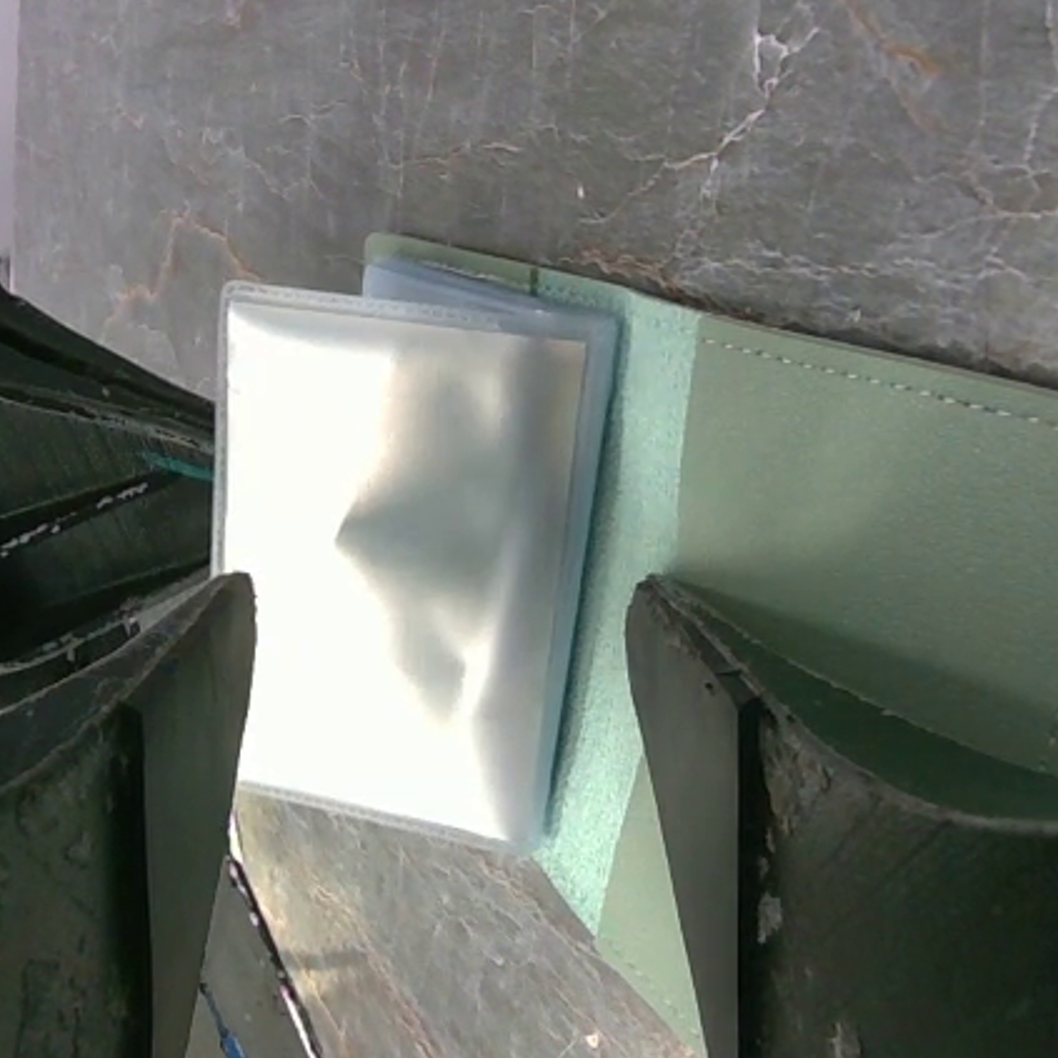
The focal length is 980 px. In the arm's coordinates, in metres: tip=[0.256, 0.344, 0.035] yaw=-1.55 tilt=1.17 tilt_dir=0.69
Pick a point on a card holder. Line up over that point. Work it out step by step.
Card holder: pixel (861, 503)
Where the gripper would land: (524, 585)
Offset right in the image ≈ 0.053 m
Offset up in the image ≈ 0.017 m
Image right, in the arm's axes = (cos(yaw), sin(yaw)) = (cos(-1.55), sin(-1.55)) = (0.021, -1.000)
Image up, in the arm's axes = (-sin(yaw), cos(yaw)) = (1.000, 0.021)
Move = offset right × image right + offset up × image up = 0.053 × (0.021, -1.000) + 0.017 × (1.000, 0.021) = (0.018, -0.053) m
Goal = tip + move = (0.256, 0.344) + (0.018, -0.053) = (0.274, 0.291) m
Distance to move = √(0.018² + (-0.053)²) = 0.056 m
Lined up to begin with (within 0.02 m)? 0.056 ≥ 0.02, so no
